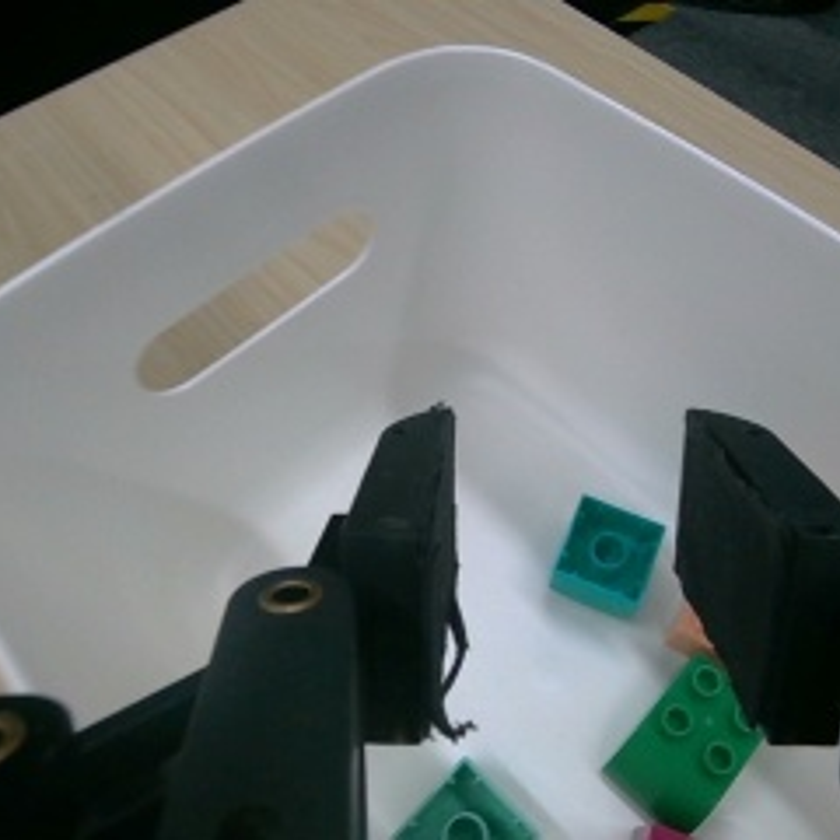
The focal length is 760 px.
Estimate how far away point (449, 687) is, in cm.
26.1
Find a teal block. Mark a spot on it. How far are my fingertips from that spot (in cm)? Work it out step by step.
Where the fingertips would meet: at (562, 463), depth ≈ 11.2 cm
Teal block: at (603, 565), depth ≈ 26.7 cm
Ahead = object depth - fingertip depth = 26.7 - 11.2 = 15.5 cm
Right of the fingertips ≈ 2.7 cm
Down from the fingertips ≈ 4.5 cm
Distance = √(ahead² + right² + down²) = √(15.5² + 2.7² + 4.5²) = 16.4 cm
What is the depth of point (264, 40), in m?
0.449
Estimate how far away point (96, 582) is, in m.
0.208
